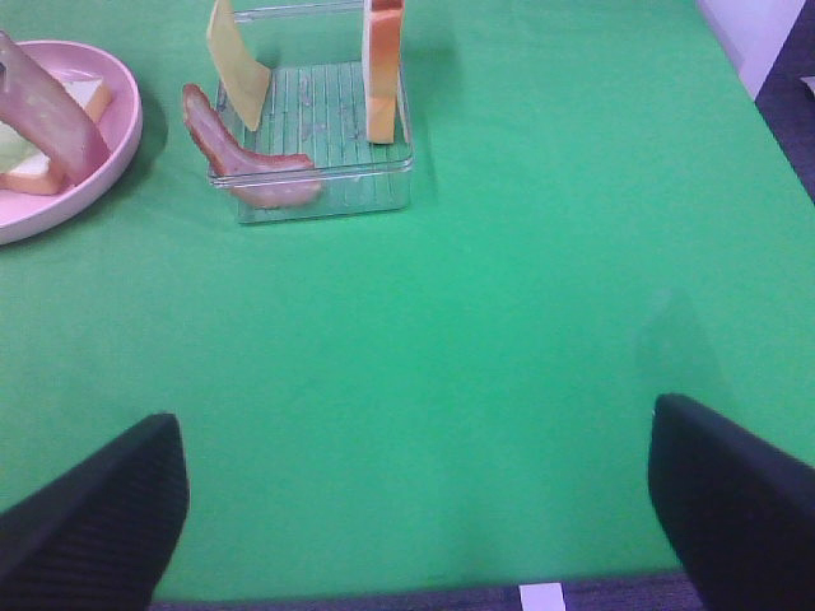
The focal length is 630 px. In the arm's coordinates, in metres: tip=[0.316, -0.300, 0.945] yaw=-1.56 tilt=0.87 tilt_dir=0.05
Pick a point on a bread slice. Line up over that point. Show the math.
Bread slice: at (380, 75)
Going straight down, the gripper lands at: (414, 561)
Gap right in the picture ≈ -0.020 m
Gap up in the picture ≈ 0.300 m
Picture right, in the arm's axes = (cos(yaw), sin(yaw)) = (cos(-1.56), sin(-1.56)) = (0.011, -1.000)
Picture up, in the arm's axes = (-sin(yaw), cos(yaw)) = (1.000, 0.011)
Move = gap right * picture right + gap up * picture up = -0.020 * (0.011, -1.000) + 0.300 * (1.000, 0.011) = (0.300, 0.023) m
Target = tip + move = (0.316, -0.300) + (0.300, 0.023) = (0.616, -0.277) m
Length of the move = sqrt(0.300^2 + 0.023^2) = 0.301 m
Lined up to begin with (within 0.02 m)? 0.301 >= 0.02, so no
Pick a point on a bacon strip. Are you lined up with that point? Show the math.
Bacon strip: at (35, 105)
Going straight down, the gripper lands at: (414, 561)
Gap right in the picture ≈ -0.240 m
Gap up in the picture ≈ 0.270 m
Picture right, in the arm's axes = (cos(yaw), sin(yaw)) = (cos(-1.56), sin(-1.56)) = (0.011, -1.000)
Picture up, in the arm's axes = (-sin(yaw), cos(yaw)) = (1.000, 0.011)
Move = gap right * picture right + gap up * picture up = -0.240 * (0.011, -1.000) + 0.270 * (1.000, 0.011) = (0.267, 0.243) m
Target = tip + move = (0.316, -0.300) + (0.267, 0.243) = (0.583, -0.057) m
Length of the move = sqrt(0.267^2 + 0.243^2) = 0.361 m
Lined up (within 0.02 m)? 0.361 >= 0.02, so no
